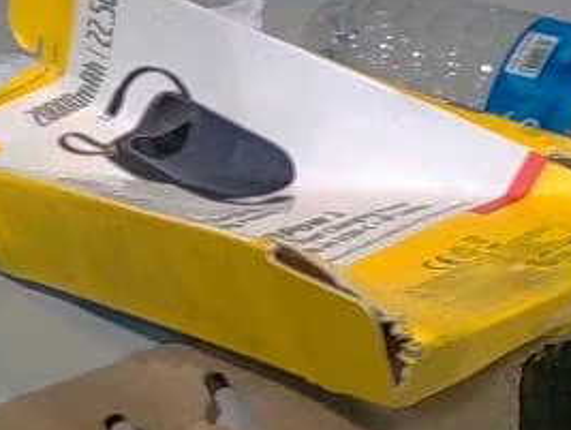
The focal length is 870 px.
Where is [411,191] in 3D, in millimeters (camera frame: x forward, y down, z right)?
(218, -5, 30)

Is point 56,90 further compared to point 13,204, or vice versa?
point 56,90

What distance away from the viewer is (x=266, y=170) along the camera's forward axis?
0.779 feet

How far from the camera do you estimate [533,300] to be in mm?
157

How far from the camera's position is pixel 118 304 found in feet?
0.639

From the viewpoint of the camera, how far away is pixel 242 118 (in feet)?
0.803

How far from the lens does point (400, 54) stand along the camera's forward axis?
0.259 meters

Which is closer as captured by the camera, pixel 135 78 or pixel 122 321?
pixel 122 321

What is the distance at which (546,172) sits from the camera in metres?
0.217

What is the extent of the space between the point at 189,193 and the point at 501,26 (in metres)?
0.102

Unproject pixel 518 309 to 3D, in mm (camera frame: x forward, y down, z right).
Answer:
(153, 16, 39)

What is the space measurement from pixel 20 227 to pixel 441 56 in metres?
0.128

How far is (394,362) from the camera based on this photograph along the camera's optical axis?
0.452 feet

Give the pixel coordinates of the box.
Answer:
(227, 225)

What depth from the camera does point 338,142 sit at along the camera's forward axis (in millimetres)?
231

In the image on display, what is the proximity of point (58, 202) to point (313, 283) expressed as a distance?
0.072 m

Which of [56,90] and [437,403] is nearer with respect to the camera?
[437,403]

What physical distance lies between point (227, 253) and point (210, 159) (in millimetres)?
89
